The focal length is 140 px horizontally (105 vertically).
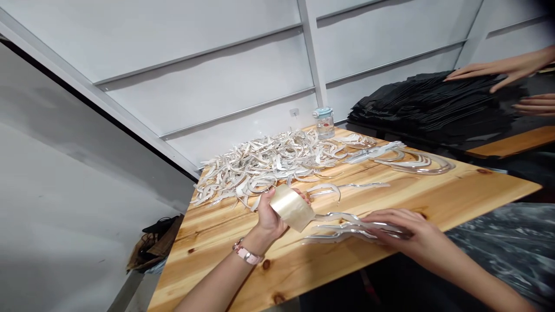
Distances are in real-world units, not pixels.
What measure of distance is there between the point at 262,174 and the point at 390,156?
0.424m

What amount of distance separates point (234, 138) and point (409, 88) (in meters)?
0.850

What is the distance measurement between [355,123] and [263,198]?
0.806 m

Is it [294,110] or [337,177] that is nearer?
[337,177]

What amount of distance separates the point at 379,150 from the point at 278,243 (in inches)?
18.26

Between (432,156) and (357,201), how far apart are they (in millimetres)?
272

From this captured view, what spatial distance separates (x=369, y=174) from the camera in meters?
0.388

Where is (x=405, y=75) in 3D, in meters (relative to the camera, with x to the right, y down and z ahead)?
(0.729, -0.628, 0.788)

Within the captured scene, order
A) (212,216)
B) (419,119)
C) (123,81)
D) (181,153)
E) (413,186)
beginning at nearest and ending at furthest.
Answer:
(413,186), (212,216), (419,119), (123,81), (181,153)

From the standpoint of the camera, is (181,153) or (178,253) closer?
(178,253)

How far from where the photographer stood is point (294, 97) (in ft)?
2.425

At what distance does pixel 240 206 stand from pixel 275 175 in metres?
0.163

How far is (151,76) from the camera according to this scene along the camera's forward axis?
0.543 metres

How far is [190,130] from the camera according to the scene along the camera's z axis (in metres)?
0.719

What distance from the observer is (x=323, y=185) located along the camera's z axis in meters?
0.386

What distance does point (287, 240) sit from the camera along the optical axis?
0.289m

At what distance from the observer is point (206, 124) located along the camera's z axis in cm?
71.7

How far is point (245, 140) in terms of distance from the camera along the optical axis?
2.727ft

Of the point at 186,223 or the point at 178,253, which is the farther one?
the point at 186,223

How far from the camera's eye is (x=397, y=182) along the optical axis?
0.340 m

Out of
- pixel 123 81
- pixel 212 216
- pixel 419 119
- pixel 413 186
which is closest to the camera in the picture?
pixel 413 186

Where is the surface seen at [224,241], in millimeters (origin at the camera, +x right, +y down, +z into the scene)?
(-131, 273, 329)

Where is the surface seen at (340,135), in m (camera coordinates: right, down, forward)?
(0.283, -0.127, 0.631)
